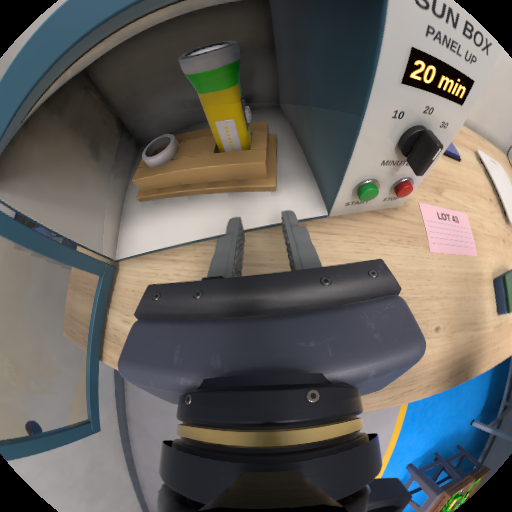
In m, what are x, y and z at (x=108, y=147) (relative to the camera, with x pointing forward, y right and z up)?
(0.209, -0.230, 0.169)

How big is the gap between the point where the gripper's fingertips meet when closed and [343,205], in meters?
0.094

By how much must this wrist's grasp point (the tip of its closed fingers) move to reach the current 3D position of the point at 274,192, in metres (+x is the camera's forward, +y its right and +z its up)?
(0.058, 0.016, 0.048)

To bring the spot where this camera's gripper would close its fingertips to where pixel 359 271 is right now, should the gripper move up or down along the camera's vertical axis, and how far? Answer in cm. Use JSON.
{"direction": "down", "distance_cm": 3.3}

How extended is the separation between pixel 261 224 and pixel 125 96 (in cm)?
31.7

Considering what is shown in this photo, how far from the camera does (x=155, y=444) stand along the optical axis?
82.1cm

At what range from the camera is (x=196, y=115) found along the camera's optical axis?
0.896ft

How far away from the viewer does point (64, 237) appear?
14.0 cm

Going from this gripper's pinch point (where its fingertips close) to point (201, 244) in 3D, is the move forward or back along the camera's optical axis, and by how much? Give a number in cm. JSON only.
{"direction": "forward", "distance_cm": 6.5}

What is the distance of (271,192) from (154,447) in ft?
5.955

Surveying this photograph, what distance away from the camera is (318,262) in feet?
0.321

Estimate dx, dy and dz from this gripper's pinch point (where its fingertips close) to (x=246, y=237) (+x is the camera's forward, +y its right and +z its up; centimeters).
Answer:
(6.0, -1.6, -0.6)

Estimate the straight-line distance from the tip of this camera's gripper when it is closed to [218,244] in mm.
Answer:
50

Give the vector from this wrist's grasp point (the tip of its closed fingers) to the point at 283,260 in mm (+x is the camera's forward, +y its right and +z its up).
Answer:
(46, 24, -32)

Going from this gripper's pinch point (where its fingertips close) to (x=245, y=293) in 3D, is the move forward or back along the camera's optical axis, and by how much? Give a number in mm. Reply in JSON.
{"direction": "back", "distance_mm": 90}

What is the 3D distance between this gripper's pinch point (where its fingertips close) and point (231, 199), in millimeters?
82

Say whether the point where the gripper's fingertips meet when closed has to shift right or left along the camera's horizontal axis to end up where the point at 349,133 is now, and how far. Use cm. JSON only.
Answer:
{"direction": "right", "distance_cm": 6.0}

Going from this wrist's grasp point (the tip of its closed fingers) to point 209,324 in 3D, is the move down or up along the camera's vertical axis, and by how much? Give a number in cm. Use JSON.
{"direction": "down", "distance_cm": 5.0}

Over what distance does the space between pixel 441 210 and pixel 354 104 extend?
24.9 cm

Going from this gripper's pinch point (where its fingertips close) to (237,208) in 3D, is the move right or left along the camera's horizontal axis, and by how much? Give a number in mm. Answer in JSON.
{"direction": "left", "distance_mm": 27}
